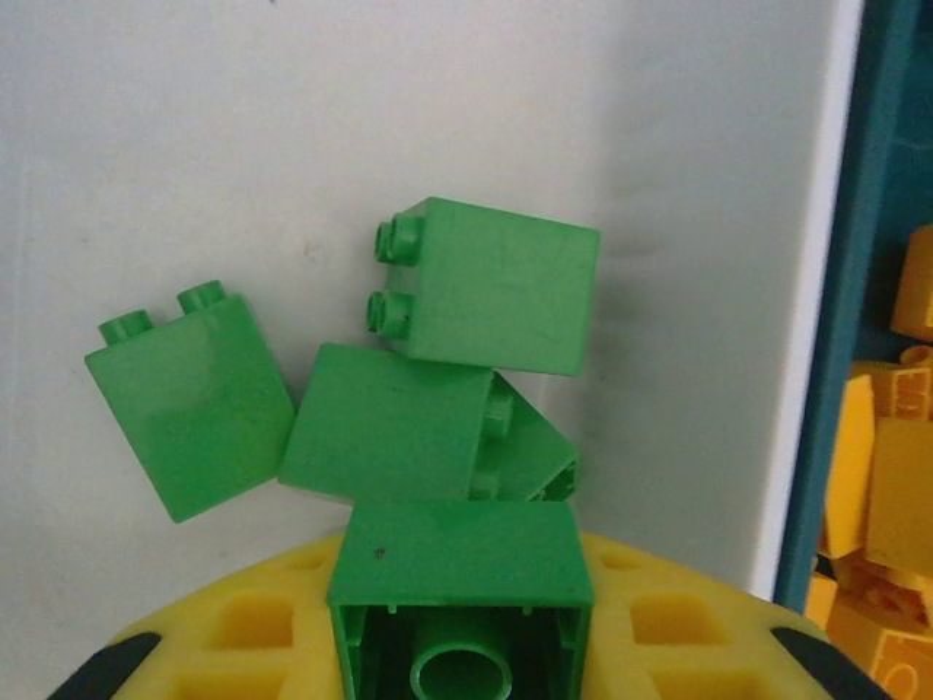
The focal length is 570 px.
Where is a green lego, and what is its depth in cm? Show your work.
Location: (193, 387)
Edges: (162, 327), (243, 490)
Size in the image = sqrt((243 - 162)**2 + (490 - 327)**2) = 182 px
Actual size ~ 3.7 cm
Depth = focal length * actual size / size in the image = 570 * 3.7 / 182 = 11.6 cm
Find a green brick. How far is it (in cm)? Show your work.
Location: (461, 598)
Edges: (328, 600), (592, 600)
Size in the image = 592 - 328 = 264 px
Actual size ~ 3.1 cm
Depth = focal length * actual size / size in the image = 570 * 3.1 / 264 = 6.7 cm
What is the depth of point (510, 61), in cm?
14.0
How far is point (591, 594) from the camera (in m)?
0.065
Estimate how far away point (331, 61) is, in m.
0.128
